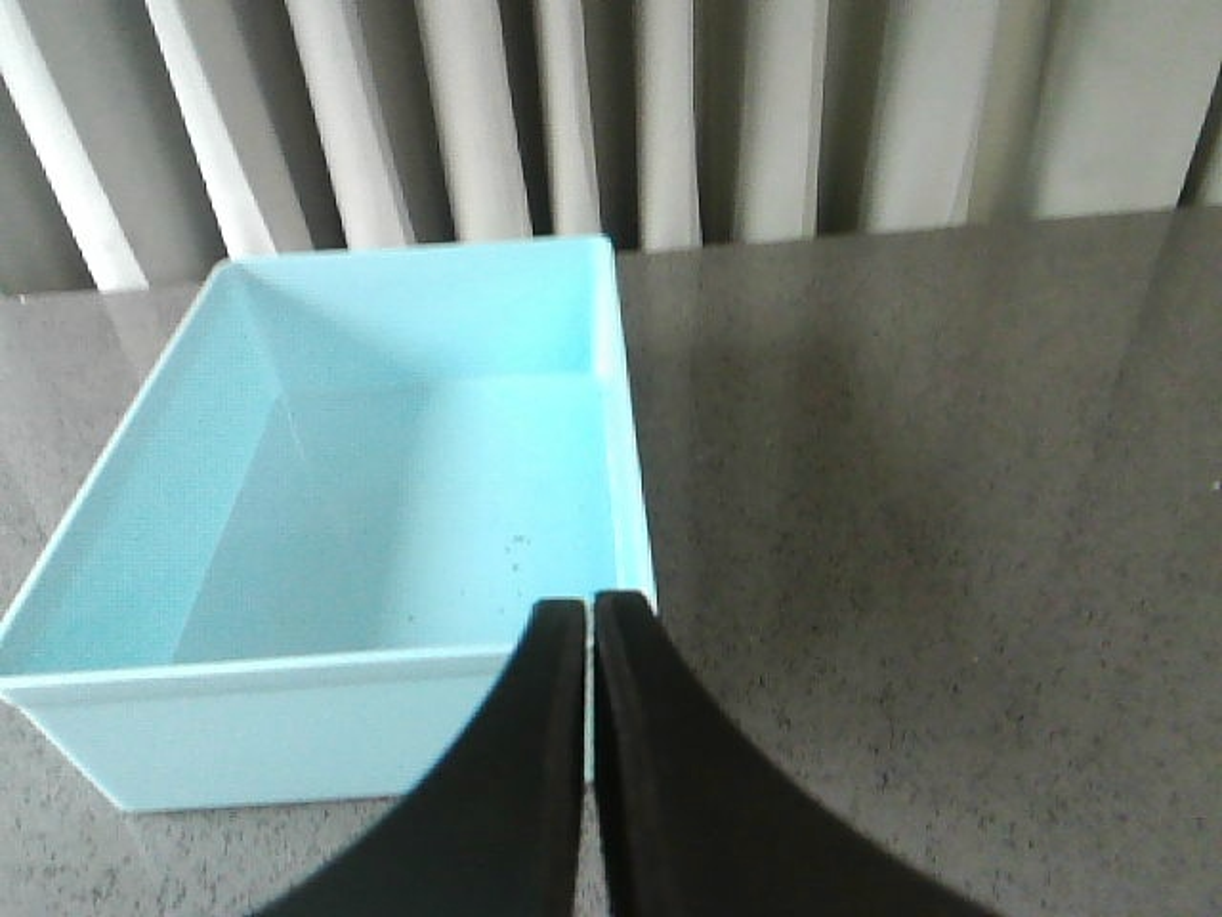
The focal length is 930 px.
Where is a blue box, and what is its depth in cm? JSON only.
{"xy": [371, 453], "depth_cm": 56.3}
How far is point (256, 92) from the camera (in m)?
0.676
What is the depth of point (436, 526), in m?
0.510
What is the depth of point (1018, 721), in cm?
40.3
